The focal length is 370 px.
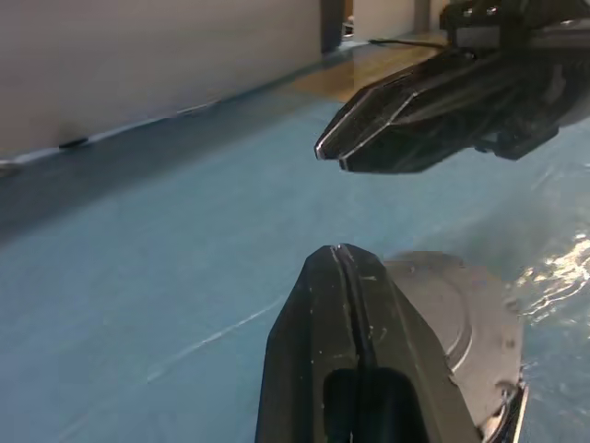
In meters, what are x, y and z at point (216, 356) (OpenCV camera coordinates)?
(-0.046, 0.075, 0.207)

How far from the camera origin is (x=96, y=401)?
0.194 meters

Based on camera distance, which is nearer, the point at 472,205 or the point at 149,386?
the point at 149,386

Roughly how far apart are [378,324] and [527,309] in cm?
18.4

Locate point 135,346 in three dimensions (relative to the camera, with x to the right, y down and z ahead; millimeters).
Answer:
(-99, 74, 221)

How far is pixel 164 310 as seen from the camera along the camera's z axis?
24.2 cm

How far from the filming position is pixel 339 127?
0.112m

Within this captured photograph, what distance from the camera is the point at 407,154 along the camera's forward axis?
0.390 ft

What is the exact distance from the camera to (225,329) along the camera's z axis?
223 millimetres

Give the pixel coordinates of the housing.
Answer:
[462,324]

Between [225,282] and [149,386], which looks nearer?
[149,386]

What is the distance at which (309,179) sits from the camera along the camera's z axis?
360mm

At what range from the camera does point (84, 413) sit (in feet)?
0.621

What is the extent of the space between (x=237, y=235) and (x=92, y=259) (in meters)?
0.123

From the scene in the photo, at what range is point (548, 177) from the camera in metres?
0.309

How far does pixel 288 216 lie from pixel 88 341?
6.77 inches

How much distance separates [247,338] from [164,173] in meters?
0.271
